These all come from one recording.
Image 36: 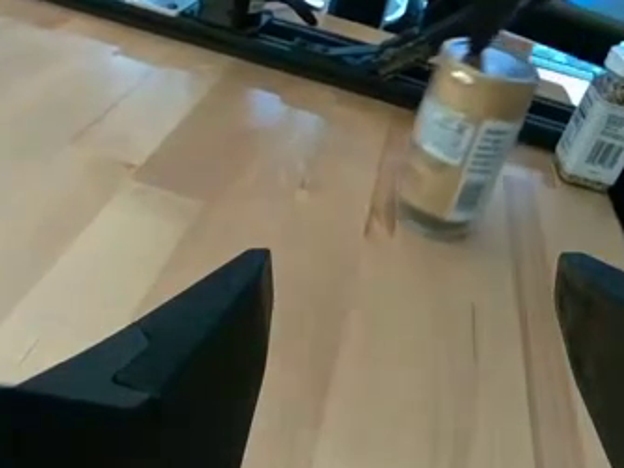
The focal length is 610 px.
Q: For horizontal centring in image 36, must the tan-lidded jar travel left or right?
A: left
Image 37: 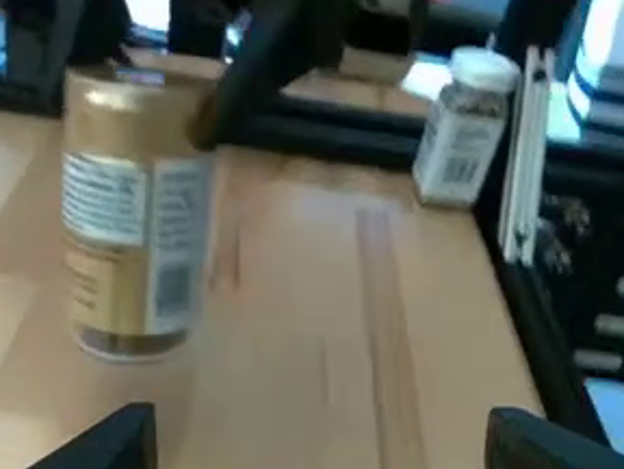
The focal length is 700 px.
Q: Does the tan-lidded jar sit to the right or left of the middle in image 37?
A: left
